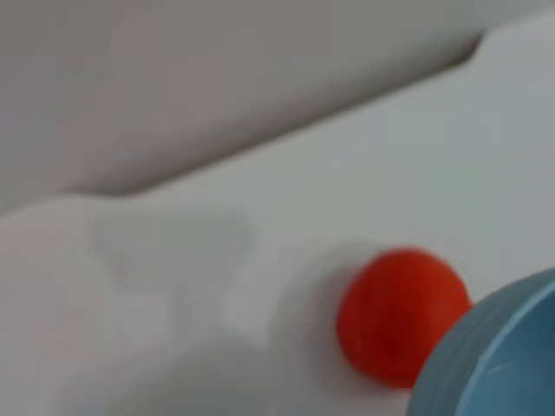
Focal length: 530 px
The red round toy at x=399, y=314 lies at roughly 29.2 cm from the camera.
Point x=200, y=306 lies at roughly 33.7 cm from the camera.
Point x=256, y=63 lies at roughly 34.7 cm from the camera.
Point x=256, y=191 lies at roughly 38.1 cm from the camera.
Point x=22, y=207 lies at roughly 35.4 cm from the camera.
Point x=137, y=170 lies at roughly 38.2 cm from the camera.
